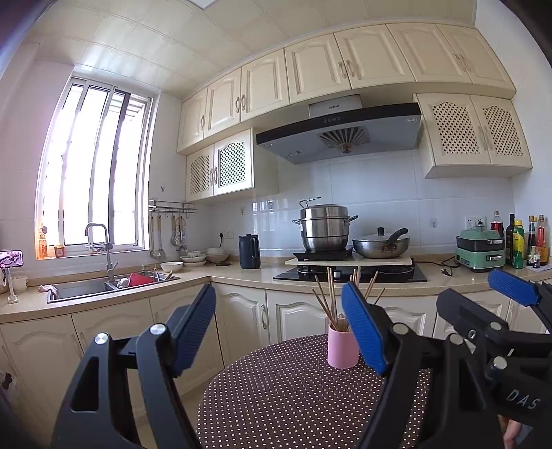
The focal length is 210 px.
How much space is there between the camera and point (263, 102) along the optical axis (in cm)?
107.2

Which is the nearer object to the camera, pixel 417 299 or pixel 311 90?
pixel 417 299

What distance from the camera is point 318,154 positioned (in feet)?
4.040

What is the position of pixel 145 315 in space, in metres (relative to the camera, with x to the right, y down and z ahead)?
(-0.586, 0.371, 0.749)

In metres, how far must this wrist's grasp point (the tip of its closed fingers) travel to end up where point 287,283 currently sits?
0.788

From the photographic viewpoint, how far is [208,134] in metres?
1.311

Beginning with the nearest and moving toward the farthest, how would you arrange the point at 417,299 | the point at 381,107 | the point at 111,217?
the point at 417,299, the point at 381,107, the point at 111,217

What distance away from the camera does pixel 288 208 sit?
147.8 centimetres

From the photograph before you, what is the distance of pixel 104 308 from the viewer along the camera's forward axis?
0.585 metres

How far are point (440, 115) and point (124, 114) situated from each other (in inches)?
80.07

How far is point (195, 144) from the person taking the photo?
1.408 meters

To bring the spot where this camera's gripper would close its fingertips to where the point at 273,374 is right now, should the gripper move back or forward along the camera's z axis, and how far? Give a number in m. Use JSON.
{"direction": "forward", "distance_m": 0.256}

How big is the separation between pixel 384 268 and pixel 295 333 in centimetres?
49.7

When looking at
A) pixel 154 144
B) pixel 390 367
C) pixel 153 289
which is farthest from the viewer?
pixel 154 144

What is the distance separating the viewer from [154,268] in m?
1.261

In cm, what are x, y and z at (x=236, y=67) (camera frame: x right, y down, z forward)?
(-30.0, -117.6, 117.2)

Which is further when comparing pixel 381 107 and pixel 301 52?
pixel 301 52

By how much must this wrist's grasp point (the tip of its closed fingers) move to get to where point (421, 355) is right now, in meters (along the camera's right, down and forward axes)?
(0.047, 0.005, -0.083)

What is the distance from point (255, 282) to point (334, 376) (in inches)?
25.51

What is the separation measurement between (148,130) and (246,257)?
1253 mm

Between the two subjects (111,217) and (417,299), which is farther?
(111,217)

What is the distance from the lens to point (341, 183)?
1.271m

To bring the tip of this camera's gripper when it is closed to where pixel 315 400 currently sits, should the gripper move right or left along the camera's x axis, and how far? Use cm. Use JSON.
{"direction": "right", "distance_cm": 6.9}

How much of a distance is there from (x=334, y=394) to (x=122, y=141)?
70.82 inches

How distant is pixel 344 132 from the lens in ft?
3.101

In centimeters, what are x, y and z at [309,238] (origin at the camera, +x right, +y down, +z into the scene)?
(15.5, 3.5, 103.3)

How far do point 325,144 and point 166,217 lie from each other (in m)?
1.205
